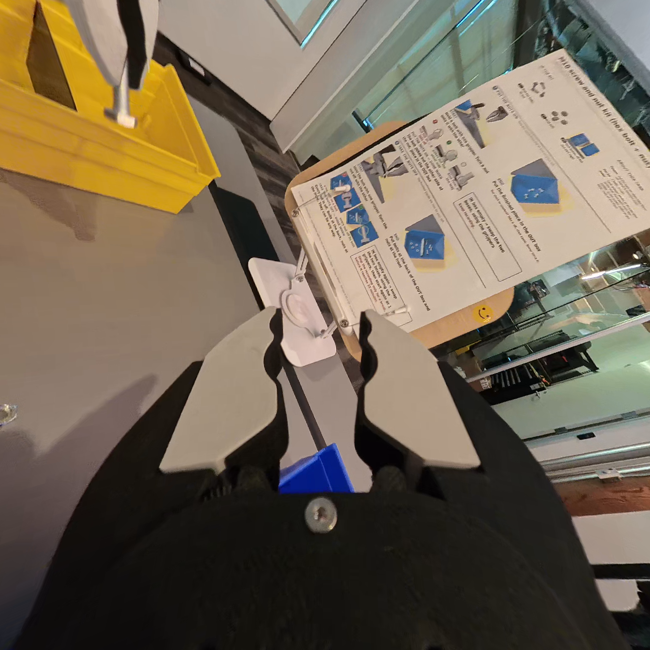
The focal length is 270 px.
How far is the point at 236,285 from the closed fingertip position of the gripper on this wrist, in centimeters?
35.1

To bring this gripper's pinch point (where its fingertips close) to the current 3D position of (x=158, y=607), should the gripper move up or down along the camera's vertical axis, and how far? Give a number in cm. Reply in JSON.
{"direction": "down", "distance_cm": 4.7}

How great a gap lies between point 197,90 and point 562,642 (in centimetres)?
316.3

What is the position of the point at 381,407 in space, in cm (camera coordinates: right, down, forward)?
(1.6, 2.3, 7.7)

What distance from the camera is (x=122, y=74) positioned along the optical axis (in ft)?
0.552

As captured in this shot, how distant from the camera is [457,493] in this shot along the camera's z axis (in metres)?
0.057

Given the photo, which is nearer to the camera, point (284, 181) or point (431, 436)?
point (431, 436)

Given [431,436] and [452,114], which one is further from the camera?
[452,114]

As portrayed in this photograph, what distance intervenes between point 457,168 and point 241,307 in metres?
0.379

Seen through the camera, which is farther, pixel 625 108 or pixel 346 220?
pixel 625 108

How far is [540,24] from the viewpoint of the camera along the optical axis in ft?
9.368

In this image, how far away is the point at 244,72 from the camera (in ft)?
8.420

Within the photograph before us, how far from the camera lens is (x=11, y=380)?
0.216 metres

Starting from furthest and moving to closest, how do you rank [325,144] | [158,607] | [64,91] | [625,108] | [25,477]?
[325,144], [625,108], [64,91], [25,477], [158,607]

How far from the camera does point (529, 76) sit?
384 mm

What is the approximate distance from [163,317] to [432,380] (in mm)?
342

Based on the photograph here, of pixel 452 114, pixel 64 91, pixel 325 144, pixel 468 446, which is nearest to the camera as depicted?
pixel 468 446

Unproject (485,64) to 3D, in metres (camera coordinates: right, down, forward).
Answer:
(2.266, -3.667, 3.839)

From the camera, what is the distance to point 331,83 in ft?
8.953

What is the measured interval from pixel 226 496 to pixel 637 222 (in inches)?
19.72

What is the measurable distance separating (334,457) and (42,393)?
27.4 centimetres

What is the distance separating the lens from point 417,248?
1.268 feet

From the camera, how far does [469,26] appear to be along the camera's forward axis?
3.238 m

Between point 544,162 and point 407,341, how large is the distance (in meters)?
0.420

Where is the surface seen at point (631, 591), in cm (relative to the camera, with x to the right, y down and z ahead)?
(317.8, 276.8, 282.8)

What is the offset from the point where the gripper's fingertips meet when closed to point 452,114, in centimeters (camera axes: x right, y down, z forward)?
(18.7, -30.0, 25.0)

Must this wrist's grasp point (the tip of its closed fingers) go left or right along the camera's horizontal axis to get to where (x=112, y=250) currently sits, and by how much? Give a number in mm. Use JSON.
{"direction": "left", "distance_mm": 251}
